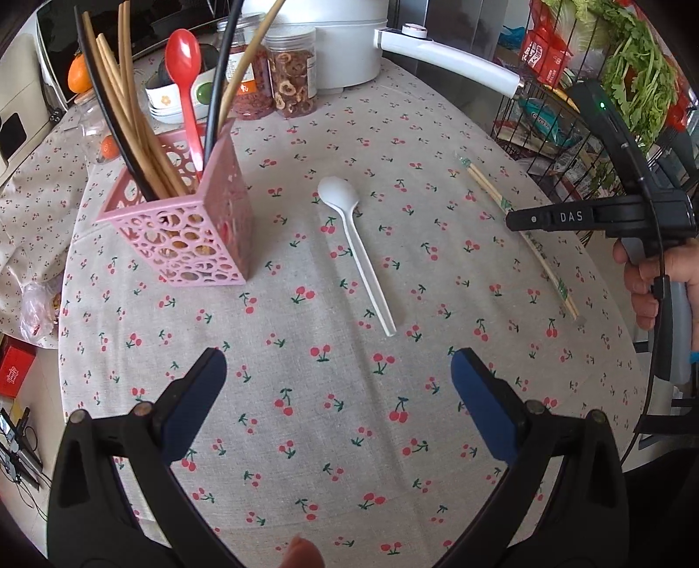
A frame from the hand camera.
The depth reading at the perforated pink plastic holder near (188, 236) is 13.8 cm.
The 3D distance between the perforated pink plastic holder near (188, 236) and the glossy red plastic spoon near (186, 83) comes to 10.1 cm.
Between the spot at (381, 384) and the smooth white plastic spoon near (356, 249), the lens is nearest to the spot at (381, 384).
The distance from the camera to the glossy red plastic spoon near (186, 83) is 11.7 cm.
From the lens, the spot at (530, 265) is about 20.6 cm away.
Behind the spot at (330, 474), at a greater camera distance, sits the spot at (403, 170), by 12.3 cm.
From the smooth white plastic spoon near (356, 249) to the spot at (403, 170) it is 11.4 cm.
